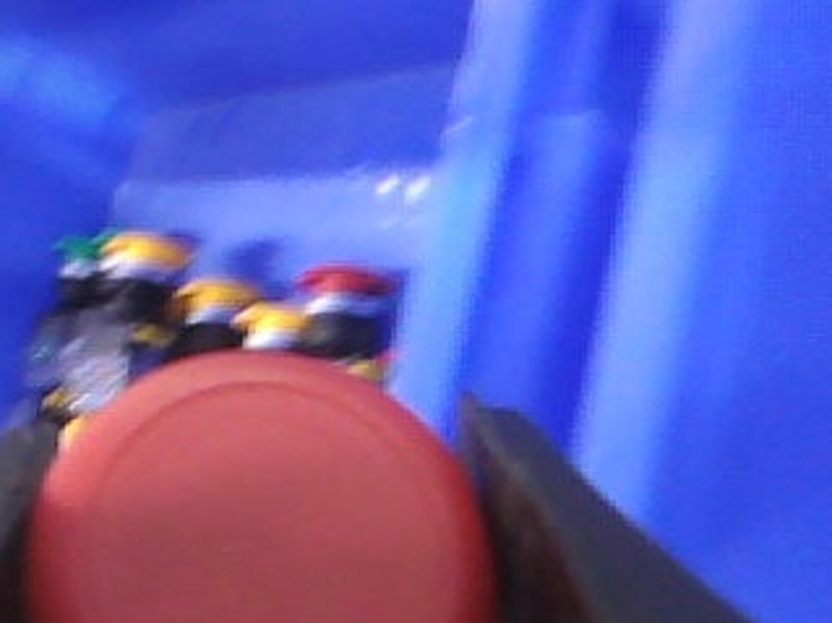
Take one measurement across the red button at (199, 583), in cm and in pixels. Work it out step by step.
Physical size ≈ 3.6 cm
Edge pixels: (24, 583), (494, 583)
Size in the image = 494 − 24 = 470 px
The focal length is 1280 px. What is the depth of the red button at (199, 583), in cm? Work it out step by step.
Distance = focal length × physical size ÷ size in the image = 1280 × 3.6 ÷ 470 = 9.8 cm
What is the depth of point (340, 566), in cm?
9.8
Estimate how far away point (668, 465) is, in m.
0.218
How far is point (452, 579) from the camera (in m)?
0.098
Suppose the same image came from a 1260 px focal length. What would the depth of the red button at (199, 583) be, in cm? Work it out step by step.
Distance = focal length × physical size ÷ size in the image = 1260 × 3.6 ÷ 470 = 9.7 cm
